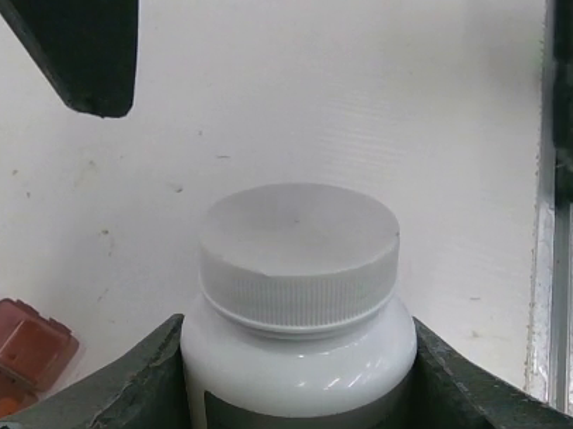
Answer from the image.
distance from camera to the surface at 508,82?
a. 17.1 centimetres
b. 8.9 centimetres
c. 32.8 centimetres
c
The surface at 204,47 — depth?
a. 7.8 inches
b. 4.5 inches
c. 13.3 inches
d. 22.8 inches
c
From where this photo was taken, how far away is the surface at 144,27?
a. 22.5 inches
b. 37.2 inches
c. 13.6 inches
c
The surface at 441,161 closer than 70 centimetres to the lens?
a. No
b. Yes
b
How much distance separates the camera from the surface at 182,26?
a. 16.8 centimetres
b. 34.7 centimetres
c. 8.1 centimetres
b
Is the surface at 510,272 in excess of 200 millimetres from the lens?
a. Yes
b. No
a
